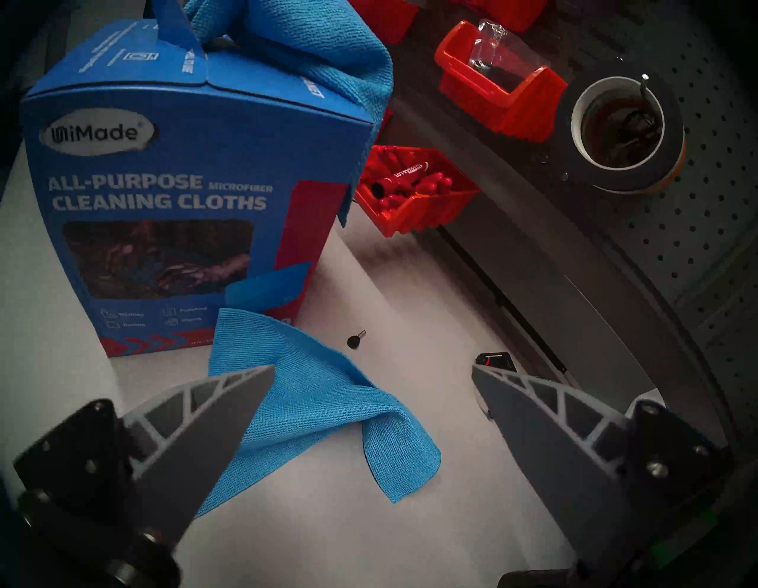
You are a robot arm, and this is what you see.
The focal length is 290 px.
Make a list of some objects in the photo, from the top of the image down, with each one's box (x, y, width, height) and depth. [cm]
1. blue microfiber cloth: [185, 0, 208, 226]; 15.0 cm
2. red plastic bin: [349, 0, 70, 44]; 39.8 cm
3. blue cardboard box: [22, 2, 349, 354]; 13.6 cm
4. clear plastic bag: [469, 19, 81, 73]; 24.9 cm
5. red plastic bin: [435, 21, 132, 121]; 25.3 cm
6. red plastic bin: [354, 146, 126, 92]; 34.5 cm
7. red marker: [371, 162, 58, 36]; 31.8 cm
8. blue microfiber cloth: [198, 308, 243, 208]; 27.3 cm
9. small black device: [475, 352, 42, 20]; 40.6 cm

